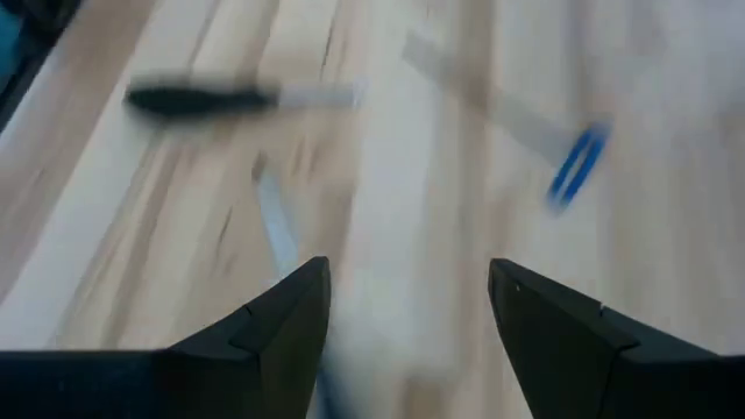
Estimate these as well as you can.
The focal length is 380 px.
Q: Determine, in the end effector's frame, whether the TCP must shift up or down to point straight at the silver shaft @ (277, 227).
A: down
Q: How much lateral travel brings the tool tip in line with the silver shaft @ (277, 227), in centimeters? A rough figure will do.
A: left: 7 cm
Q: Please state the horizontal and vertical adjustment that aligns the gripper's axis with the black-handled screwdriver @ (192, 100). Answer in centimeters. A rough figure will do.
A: left: 14 cm, up: 4 cm
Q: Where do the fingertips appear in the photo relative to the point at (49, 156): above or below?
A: below
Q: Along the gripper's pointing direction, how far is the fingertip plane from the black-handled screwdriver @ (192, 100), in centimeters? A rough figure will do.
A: 17 cm
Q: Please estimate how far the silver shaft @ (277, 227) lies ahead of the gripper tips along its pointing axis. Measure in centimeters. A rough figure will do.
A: 12 cm
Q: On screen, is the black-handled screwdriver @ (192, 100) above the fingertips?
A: yes
